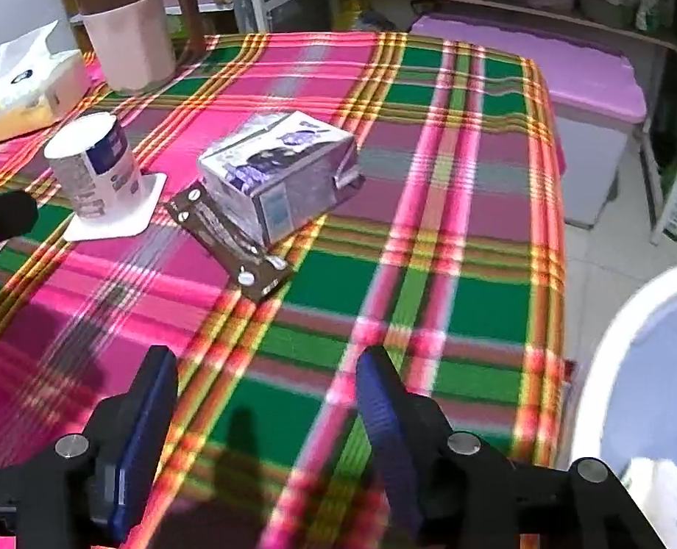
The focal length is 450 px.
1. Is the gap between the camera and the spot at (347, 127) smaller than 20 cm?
no
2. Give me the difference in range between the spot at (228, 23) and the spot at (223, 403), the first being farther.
about 79.2 cm
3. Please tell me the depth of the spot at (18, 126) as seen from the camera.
about 34.7 cm
